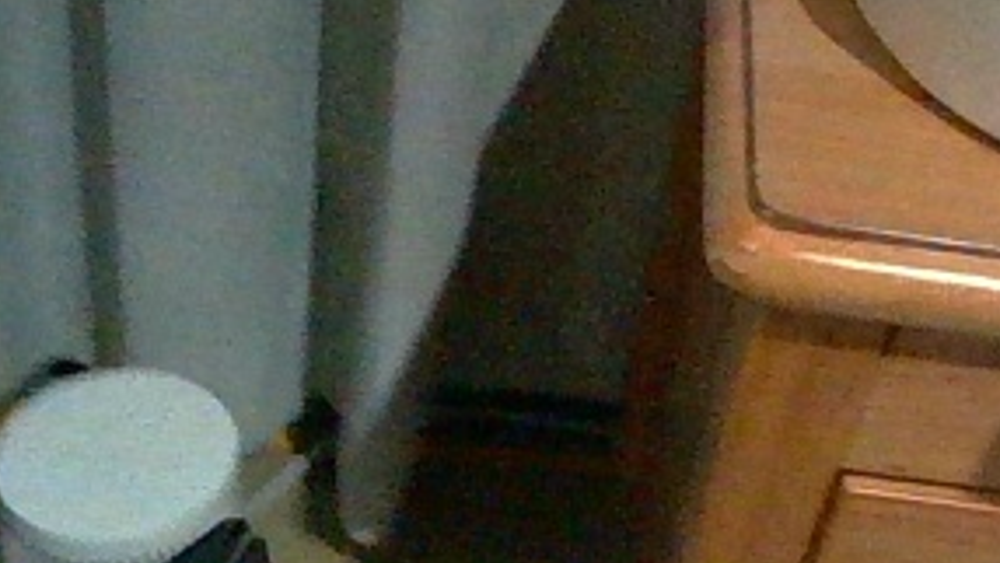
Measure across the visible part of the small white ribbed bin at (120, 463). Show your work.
Actual span ≈ 12.3 cm
Edges: (2, 552), (208, 396)
Apparent span = √((208 − 2)² + (552 − 396)²) = 258 px
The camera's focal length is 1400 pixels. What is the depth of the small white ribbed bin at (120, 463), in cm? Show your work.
Distance = focal length × actual span / apparent span = 1400 × 12.3 / 258 = 66.7 cm
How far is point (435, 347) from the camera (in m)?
0.86
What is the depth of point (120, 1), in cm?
65.7
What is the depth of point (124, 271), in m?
0.76
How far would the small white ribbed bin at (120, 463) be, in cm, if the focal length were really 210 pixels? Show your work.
Distance = focal length × actual span / apparent span = 210 × 12.3 / 258 = 10.0 cm
